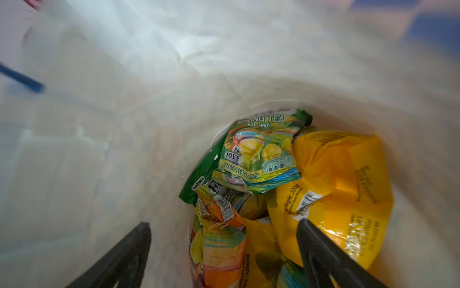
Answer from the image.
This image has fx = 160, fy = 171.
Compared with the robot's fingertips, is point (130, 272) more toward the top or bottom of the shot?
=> Bottom.
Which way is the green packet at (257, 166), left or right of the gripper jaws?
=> Right.
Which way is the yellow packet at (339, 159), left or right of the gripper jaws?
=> Right.
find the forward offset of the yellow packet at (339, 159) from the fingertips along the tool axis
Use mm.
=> Around 64 mm.
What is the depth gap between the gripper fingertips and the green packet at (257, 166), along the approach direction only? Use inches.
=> Around 4.3 in.
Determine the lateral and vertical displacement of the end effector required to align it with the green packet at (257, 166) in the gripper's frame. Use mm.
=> Right 42 mm, down 36 mm.
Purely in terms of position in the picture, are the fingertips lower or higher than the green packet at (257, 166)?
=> Lower.
